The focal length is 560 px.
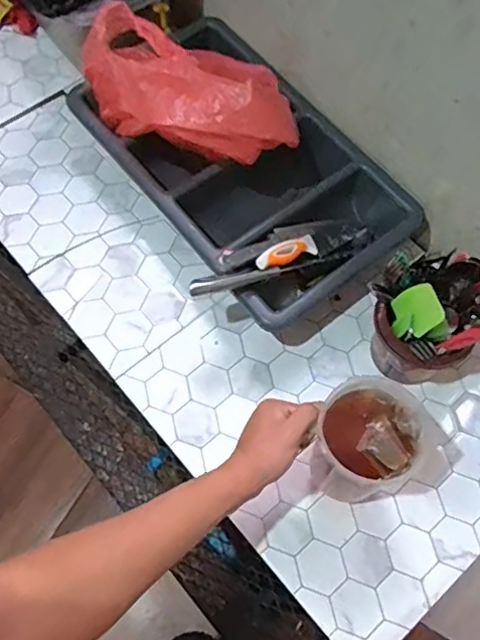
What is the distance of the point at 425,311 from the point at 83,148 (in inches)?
25.35

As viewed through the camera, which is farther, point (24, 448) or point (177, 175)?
point (24, 448)

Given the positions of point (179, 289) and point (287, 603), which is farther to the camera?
point (179, 289)

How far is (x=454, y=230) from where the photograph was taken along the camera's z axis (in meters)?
0.81

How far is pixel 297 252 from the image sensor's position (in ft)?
2.54

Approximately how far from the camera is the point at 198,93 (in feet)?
2.39

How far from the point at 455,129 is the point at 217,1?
0.45 m

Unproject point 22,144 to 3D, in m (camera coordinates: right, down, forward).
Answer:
(-0.363, -0.292, 0.973)

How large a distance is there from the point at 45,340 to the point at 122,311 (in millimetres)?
117

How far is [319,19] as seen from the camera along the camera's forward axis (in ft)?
2.63

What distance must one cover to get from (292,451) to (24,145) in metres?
0.72

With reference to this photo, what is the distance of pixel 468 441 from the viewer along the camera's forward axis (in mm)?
763

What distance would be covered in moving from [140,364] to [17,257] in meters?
0.26

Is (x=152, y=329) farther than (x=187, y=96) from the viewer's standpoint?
Yes

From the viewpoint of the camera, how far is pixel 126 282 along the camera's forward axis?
2.800ft

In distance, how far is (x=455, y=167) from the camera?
73.3 centimetres

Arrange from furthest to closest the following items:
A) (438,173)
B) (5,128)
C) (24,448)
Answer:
(24,448) > (5,128) > (438,173)

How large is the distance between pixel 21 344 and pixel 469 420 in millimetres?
648

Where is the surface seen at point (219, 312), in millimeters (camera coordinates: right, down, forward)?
(-30, -11, 841)

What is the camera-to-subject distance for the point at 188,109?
0.73 m

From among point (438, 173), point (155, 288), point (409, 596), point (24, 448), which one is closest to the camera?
point (409, 596)

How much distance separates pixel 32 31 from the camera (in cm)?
105.3

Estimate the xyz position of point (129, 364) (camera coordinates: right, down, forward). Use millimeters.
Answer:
(-158, 64, 807)
